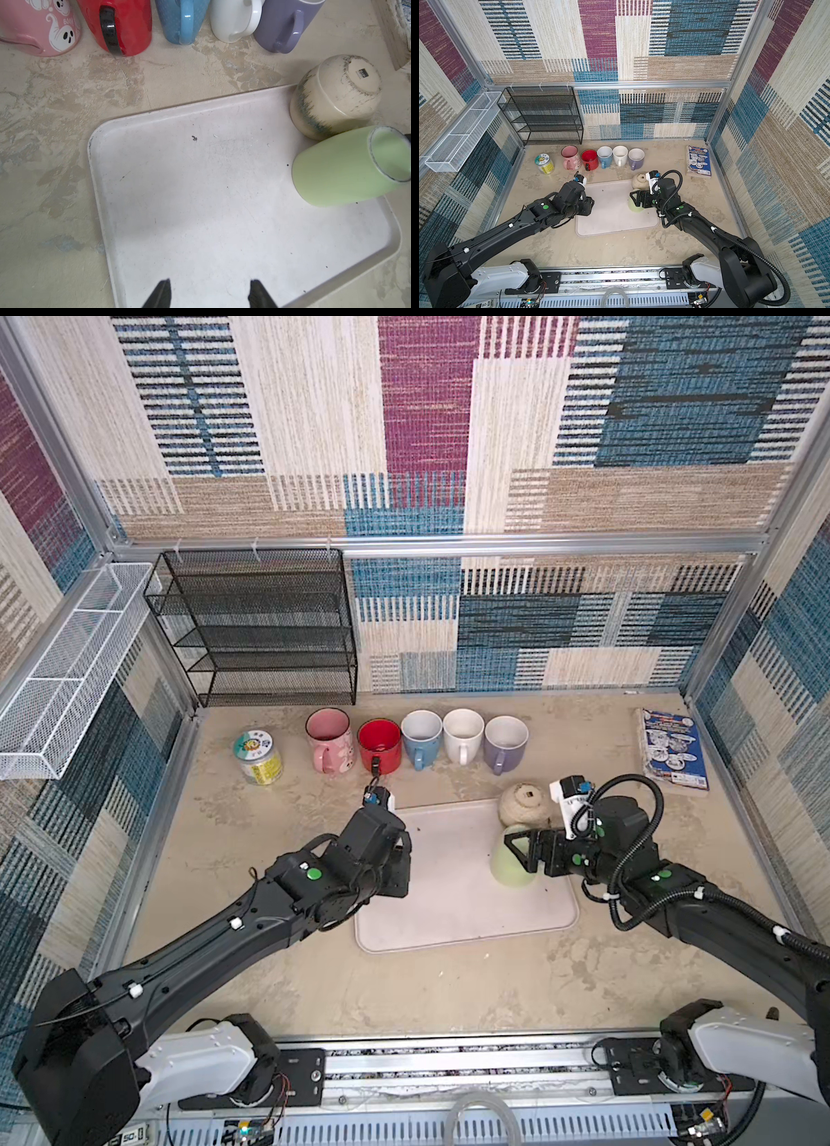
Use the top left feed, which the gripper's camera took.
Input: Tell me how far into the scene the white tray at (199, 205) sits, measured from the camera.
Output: 0.237 m
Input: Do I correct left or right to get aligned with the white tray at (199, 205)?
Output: left
